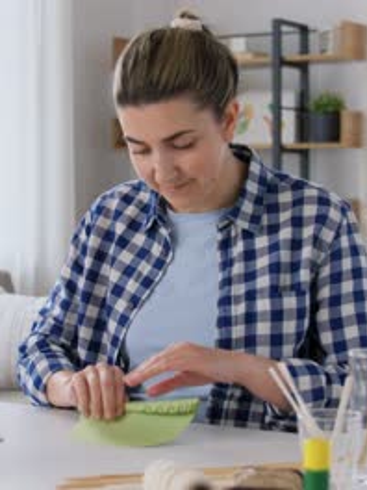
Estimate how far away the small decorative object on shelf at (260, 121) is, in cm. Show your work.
Edges: (237, 121), (297, 121)
Physical size ≈ 25.7 cm
Size in the image = 297 - 237 = 60 px
Focal length ≈ 1240 px
Distance from the camera = focal length · physical size / size in the image = 1240 · 25.7 / 60 = 531.1 cm
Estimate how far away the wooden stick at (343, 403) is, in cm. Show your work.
Edges: (348, 374), (336, 437)
Physical size ≈ 7.2 cm
Size in the image = √((348 - 336)² + (437 - 374)²) = 64 px
Distance from the camera = focal length · physical size / size in the image = 1240 · 7.2 / 64 = 139.5 cm
